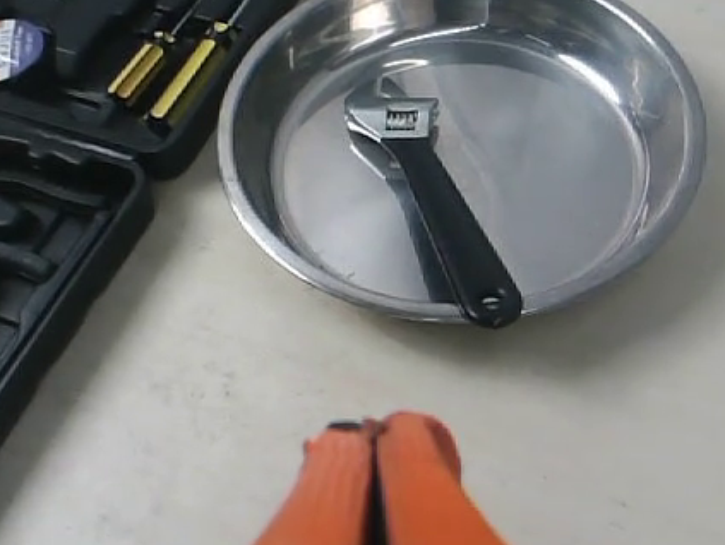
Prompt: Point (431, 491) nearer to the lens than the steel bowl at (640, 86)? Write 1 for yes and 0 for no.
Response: 1

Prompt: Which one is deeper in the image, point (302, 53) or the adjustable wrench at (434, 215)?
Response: point (302, 53)

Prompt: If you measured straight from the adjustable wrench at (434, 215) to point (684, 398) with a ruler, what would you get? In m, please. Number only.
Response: 0.135

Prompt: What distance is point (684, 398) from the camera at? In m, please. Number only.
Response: 0.363

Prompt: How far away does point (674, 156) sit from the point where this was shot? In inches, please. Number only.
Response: 15.7

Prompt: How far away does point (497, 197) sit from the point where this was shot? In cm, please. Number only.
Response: 43.2

